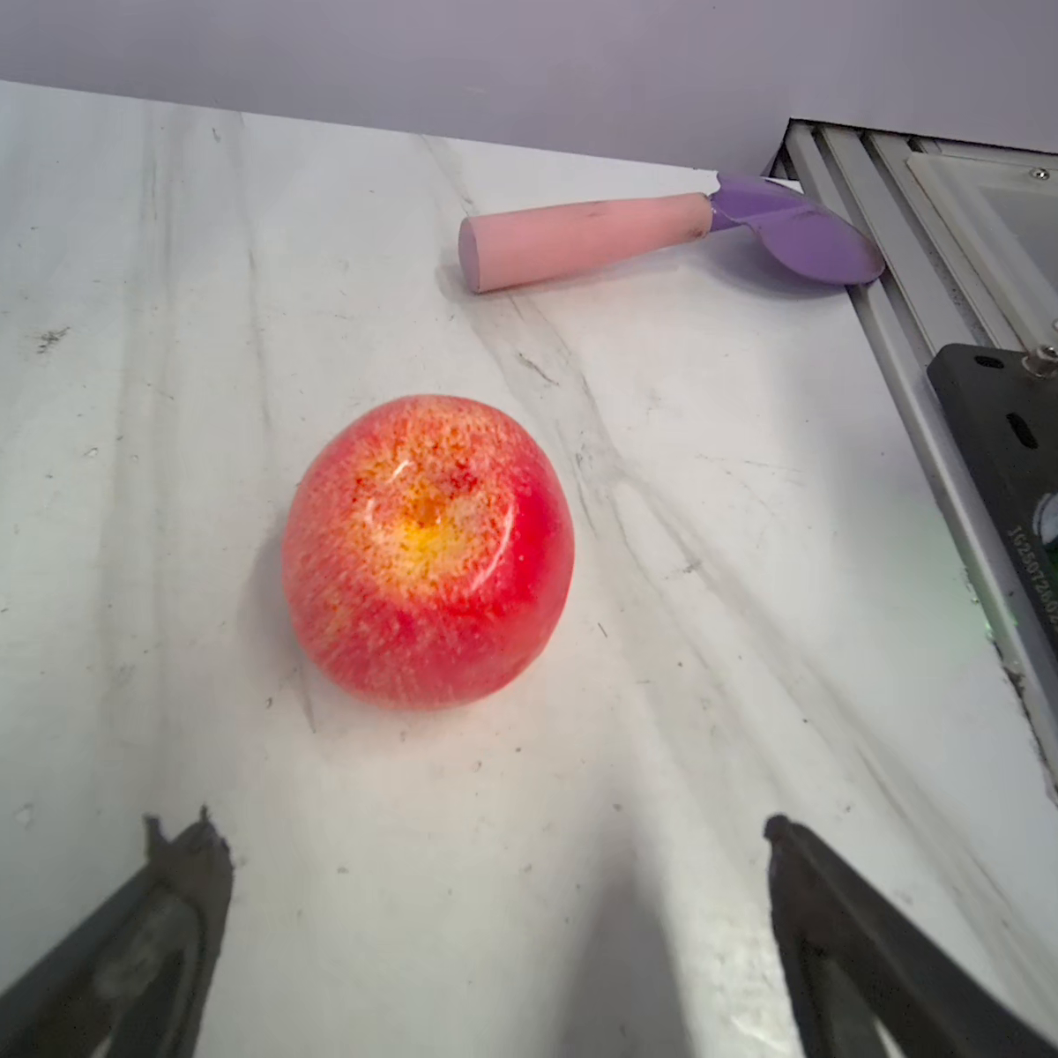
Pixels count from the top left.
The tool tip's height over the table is 0.032 m.
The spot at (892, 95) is 0.020 m above the table.
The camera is 0.137 m above the table.
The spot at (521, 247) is 0.018 m above the table.
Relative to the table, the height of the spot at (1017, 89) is 0.030 m.
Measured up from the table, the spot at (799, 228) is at 0.019 m.
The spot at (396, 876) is 0.000 m above the table.
